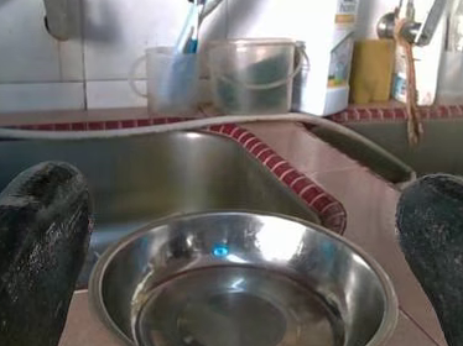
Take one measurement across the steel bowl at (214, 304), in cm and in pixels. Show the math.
True span ~ 14.4 cm
Opposite edges: (91, 298), (396, 313)
Span in the image = sqrt((396 - 91)**2 + (313 - 298)**2) = 305 px
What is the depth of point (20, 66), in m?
0.627
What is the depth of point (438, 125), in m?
0.729
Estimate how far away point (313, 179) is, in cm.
45.2
